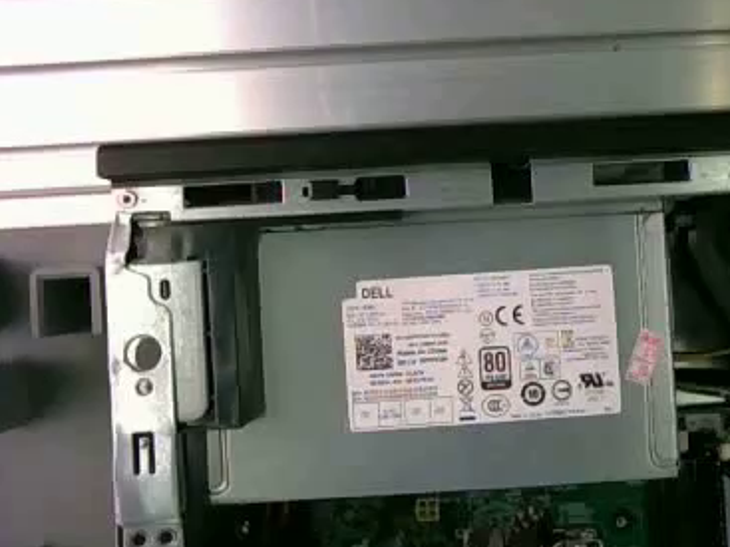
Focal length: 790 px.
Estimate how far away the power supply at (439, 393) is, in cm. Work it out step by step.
Real size ≈ 7.7 cm
Opposite edges: (429, 216), (445, 490)
Size in the image = √((445 - 429)² + (490 - 216)²) = 274 px
Distance from the camera = focal length · real size / size in the image = 790 · 7.7 / 274 = 22.2 cm
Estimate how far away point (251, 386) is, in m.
0.22
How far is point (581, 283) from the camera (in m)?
0.22
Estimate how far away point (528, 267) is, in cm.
22.4
